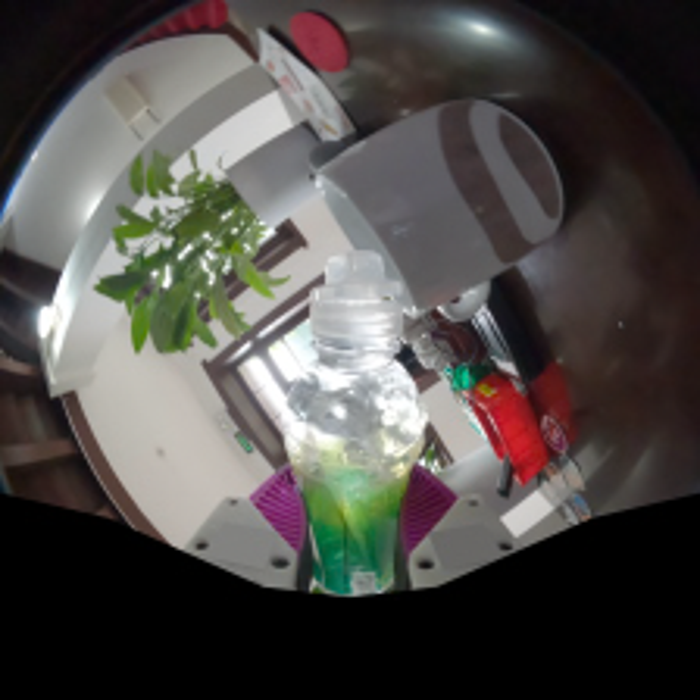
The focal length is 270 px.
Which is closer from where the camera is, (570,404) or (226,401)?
(570,404)

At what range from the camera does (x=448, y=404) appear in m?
3.301

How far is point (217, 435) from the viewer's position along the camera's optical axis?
3.279m

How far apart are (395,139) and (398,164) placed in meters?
0.017

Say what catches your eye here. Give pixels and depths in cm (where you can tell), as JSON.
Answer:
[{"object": "leafy green plant", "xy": [189, 257], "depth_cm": 43.2}, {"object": "clear plastic bottle", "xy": [360, 392]}, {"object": "grey cup", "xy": [470, 173], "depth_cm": 7.6}]

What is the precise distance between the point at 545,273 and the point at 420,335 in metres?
0.237

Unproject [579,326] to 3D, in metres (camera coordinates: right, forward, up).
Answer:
(0.141, 0.123, 0.014)

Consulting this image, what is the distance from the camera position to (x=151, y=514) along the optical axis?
1.673 meters

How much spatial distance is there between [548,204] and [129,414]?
3.297 meters

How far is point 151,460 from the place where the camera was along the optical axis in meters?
2.079

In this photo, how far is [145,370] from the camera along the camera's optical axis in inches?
104.35

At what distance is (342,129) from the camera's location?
240 mm

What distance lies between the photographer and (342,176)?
8.2 centimetres

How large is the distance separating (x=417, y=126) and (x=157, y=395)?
3.570m

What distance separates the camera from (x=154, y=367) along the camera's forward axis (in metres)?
2.829

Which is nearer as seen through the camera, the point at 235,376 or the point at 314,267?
the point at 314,267

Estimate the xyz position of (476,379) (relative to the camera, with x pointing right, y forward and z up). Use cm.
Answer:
(17.3, 34.9, -4.3)
